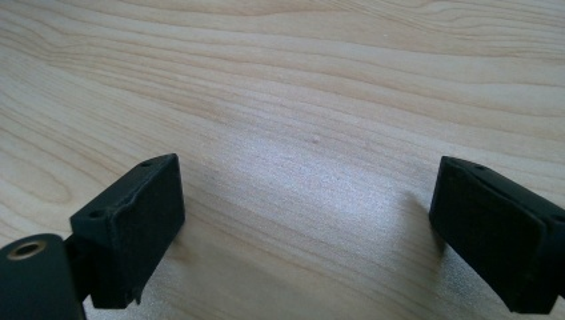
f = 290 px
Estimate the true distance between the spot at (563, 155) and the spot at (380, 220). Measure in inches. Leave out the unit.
3.1
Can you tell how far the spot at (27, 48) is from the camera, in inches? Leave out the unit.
5.3
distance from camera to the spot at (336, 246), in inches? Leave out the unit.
3.8
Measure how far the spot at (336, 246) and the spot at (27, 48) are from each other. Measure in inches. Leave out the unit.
6.4
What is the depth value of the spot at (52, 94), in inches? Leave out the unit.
4.8
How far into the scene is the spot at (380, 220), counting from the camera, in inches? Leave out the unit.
3.9
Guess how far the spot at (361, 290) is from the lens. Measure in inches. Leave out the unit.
3.6
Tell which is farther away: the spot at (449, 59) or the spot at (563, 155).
spot at (449, 59)
